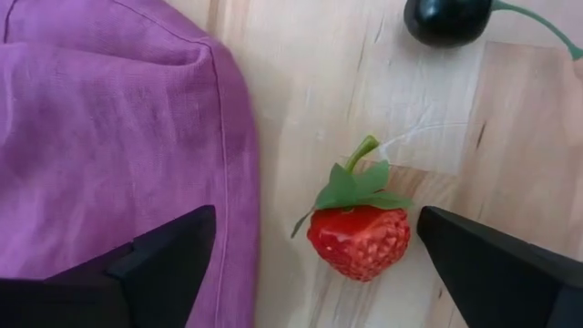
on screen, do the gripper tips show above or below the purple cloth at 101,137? Below.
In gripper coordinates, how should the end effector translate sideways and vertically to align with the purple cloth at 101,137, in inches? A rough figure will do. Left by 3 in, up by 1 in.
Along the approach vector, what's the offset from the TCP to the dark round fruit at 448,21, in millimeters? ~9 mm.
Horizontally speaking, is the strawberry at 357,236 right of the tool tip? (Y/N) Y.
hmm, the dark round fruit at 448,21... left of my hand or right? Right.
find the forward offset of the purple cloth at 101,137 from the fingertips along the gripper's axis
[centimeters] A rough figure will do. ~1 cm.
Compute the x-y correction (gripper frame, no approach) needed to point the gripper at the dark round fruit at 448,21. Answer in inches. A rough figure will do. Right by 2 in, up by 3 in.
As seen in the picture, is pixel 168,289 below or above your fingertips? Below.
